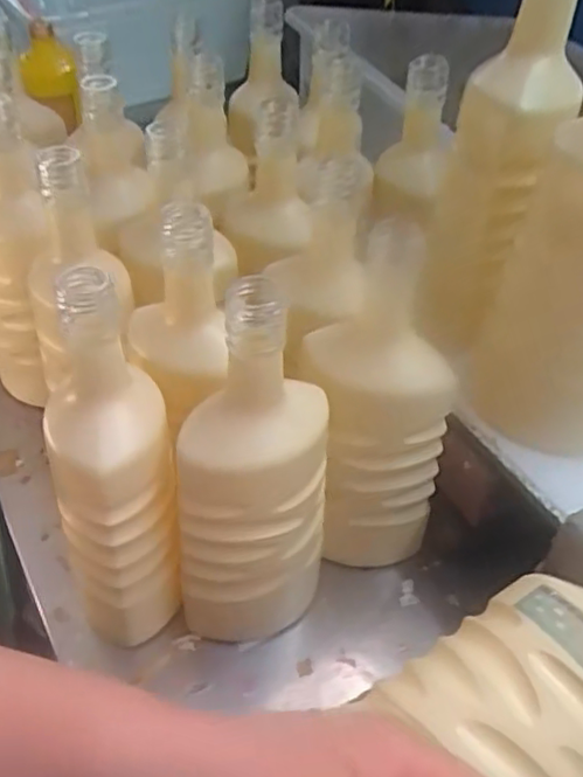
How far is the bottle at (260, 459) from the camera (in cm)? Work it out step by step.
Edge pixels: (253, 275), (251, 640)
Physical size ≈ 20.7 cm
Size in pixels = √((253 - 251)² + (640 - 275)²) = 365 px
Focal length ≈ 730 px
Depth = focal length × physical size / size in pixels = 730 × 20.7 / 365 = 41.4 cm
